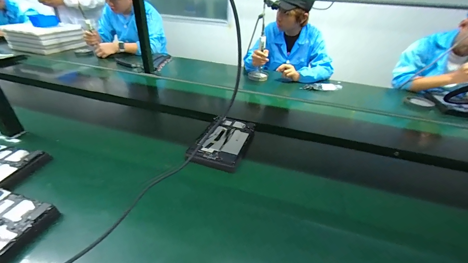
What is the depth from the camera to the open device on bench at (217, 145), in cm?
68.5
